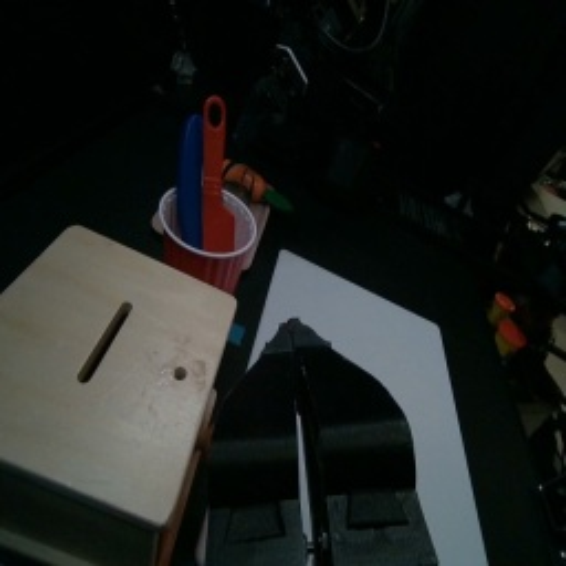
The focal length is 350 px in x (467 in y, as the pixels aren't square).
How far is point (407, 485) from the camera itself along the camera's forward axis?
7.1 cm

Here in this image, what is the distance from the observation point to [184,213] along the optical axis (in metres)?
0.255
